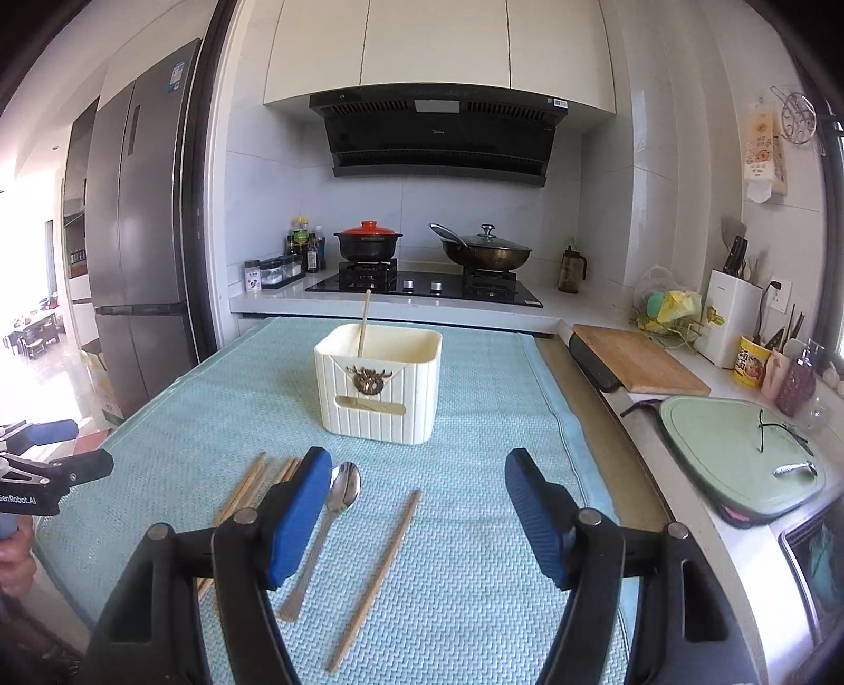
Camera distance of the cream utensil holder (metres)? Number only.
0.400

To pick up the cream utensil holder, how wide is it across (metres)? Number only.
0.157

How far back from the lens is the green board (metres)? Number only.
0.343

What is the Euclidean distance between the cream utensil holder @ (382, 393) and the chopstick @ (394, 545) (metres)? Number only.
0.184

